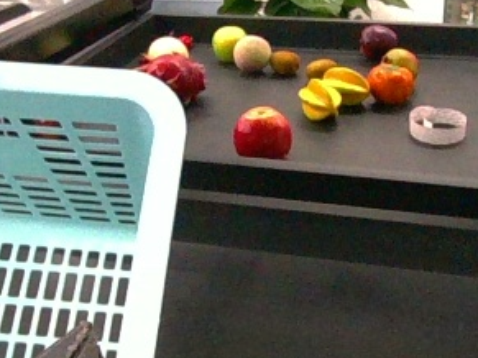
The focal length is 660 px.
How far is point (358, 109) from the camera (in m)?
1.237
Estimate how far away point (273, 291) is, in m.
0.770
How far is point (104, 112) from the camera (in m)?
0.358
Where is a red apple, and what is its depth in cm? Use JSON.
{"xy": [263, 130], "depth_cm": 104.0}
